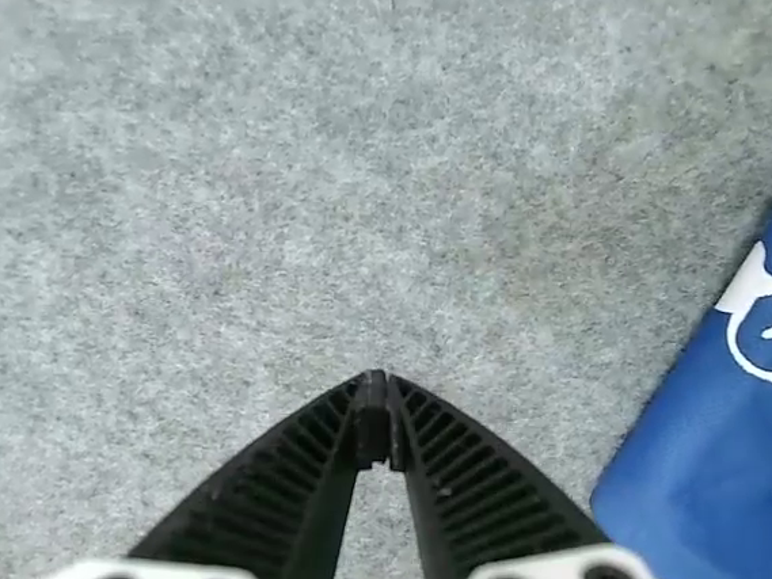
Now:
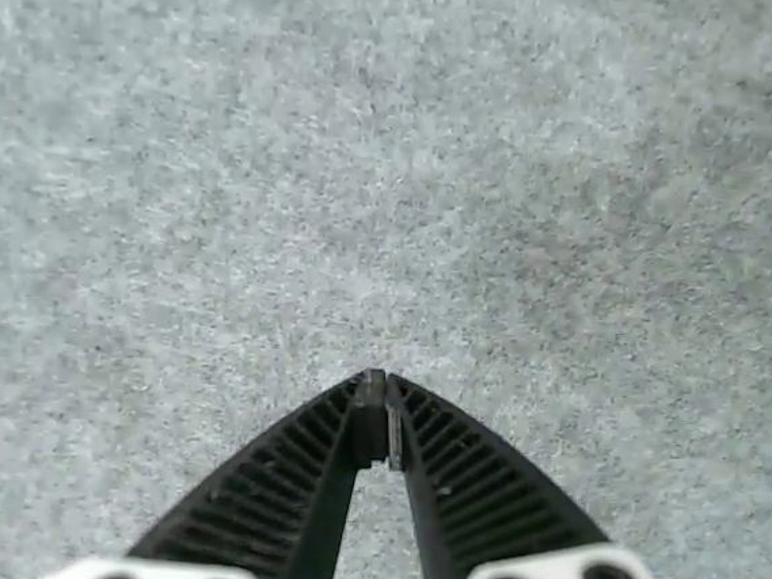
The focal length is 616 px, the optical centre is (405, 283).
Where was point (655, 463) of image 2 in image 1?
[560, 381]
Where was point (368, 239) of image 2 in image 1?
[359, 131]
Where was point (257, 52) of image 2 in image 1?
out of view
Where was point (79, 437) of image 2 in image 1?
[33, 264]
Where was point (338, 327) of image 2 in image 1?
[313, 208]
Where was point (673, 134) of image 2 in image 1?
[647, 98]
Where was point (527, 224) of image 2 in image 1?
[504, 150]
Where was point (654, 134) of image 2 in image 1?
[632, 94]
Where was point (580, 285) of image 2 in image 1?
[536, 215]
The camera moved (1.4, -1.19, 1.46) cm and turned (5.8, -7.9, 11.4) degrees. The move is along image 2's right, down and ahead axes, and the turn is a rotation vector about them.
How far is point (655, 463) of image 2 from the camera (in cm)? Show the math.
Match in image 1: (560, 381)
Lens distortion: small
With the camera's turn undone = (560, 381) rotated by (-5.8, 7.9, -11.4) degrees = (682, 408)
Disparity in y = 408 - 463 = -55 px
Pixels from centre = 408 - 283 = 125 px
Depth = (focal length × move down - pixels from centre × move ahead) / disparity = (616 × (-1.19) - 125 × 1.46) / (-55) = (-733.04 - 182.5) / (-55) = -915.54 / (-55) = 16.6 cm
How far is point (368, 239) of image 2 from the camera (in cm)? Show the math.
Match in image 1: (359, 131)
Lens distortion: small
With the camera's turn undone = (359, 131) rotated by (-5.8, 7.9, -11.4) degrees = (421, 199)
Disparity in x = 421 - 368 = 53 px
Pixels from centre = 421 - 405 = 16 px
Depth = (focal length × move right - pixels from centre × move ahead) / disparity = (616 × 1.4 - 16 × 1.46) / 53 = (862.4 - 23.36) / 53 = 839.04 / 53 = 15.8 cm
